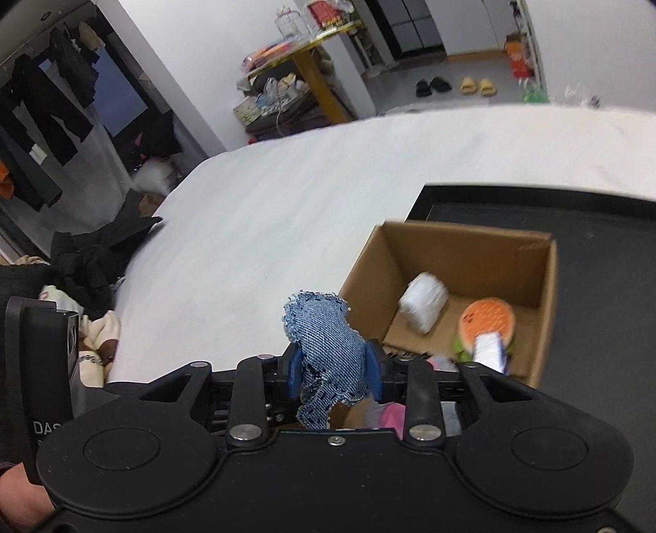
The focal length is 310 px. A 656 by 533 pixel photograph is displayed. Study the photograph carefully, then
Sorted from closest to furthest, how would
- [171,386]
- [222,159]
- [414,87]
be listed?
1. [171,386]
2. [222,159]
3. [414,87]

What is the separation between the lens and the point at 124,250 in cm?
88.3

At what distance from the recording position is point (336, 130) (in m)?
0.76

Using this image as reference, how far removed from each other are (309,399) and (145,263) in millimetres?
917

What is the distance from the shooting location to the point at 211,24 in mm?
1194

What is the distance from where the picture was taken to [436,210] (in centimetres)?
38.9

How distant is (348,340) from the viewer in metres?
0.12

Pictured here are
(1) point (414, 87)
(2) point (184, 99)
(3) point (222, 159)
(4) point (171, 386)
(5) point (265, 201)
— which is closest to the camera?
(4) point (171, 386)

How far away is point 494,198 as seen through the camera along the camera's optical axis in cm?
33.6

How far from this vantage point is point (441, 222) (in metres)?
0.37

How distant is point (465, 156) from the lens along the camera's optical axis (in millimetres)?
451

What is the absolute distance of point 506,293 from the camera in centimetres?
24.6

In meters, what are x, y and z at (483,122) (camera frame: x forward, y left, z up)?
(0.497, -0.278, 0.286)

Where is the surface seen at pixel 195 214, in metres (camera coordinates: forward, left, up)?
(0.846, 0.434, 0.171)

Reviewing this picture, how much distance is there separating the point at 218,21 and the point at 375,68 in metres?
1.87

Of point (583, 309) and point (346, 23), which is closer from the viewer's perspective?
point (583, 309)

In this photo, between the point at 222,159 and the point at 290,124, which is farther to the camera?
the point at 290,124

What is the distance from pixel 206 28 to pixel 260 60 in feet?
2.39

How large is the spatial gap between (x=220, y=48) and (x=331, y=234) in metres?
1.60

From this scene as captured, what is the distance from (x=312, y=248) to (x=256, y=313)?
13.0 cm

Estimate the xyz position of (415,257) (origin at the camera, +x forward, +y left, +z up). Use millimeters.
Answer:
(278, -71, 12)

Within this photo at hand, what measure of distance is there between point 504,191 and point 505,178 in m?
0.08

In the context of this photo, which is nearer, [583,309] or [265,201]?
[583,309]
